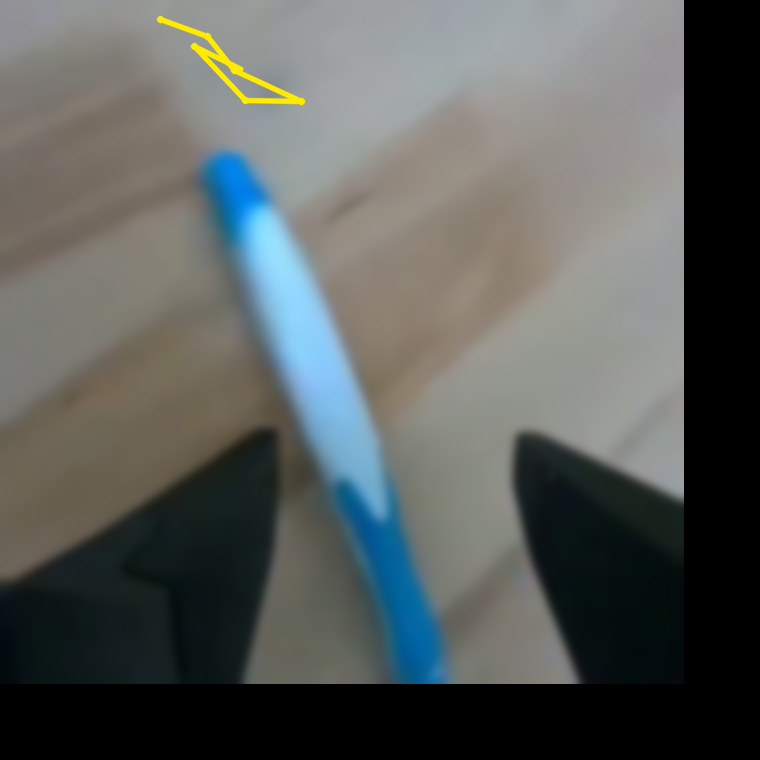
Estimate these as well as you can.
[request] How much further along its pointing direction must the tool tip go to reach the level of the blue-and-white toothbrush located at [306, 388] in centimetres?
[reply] That'd be 0.6 cm.
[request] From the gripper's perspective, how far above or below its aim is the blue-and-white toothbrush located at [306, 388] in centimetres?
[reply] Go 1.0 cm up.
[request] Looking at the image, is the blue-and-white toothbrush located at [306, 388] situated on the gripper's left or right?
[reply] It's left for the blue-and-white toothbrush located at [306, 388].
